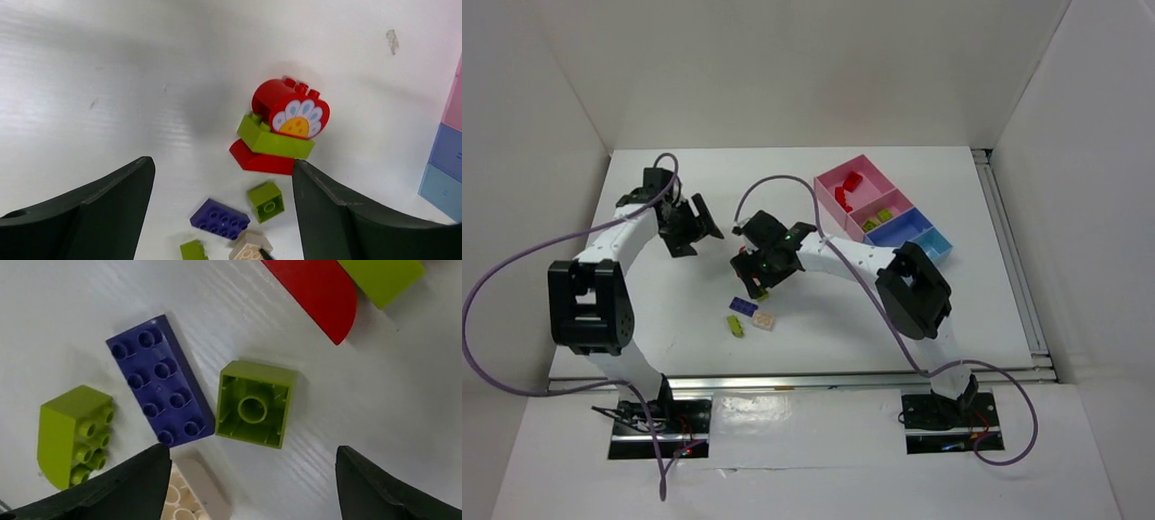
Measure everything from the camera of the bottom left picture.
If the gripper moves 9 cm in the direction it points, is it still short of the purple brick near (159, 379), or not?
Nope
Is the purple brick near (159, 379) on the gripper's right or left side?
Left
How far forward, along the gripper's axis, is the upturned lime brick near (256, 405) from the tips of the jaws? Round it.
3 cm
Give the straight-line distance between the beige brick near (191, 502) and the tool tip. Round it.
6 cm
